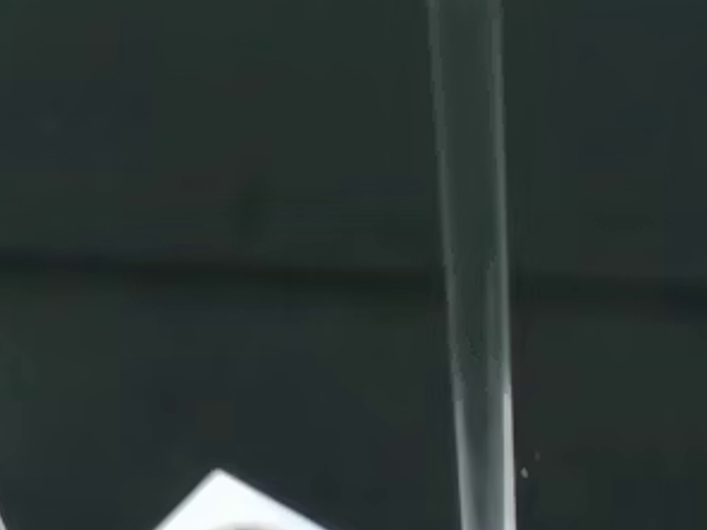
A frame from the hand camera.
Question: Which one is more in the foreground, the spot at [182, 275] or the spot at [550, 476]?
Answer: the spot at [550, 476]

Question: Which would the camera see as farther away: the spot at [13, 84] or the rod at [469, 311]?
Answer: the spot at [13, 84]

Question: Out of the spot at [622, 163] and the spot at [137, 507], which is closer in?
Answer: the spot at [137, 507]

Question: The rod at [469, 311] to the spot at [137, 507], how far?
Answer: 233 millimeters

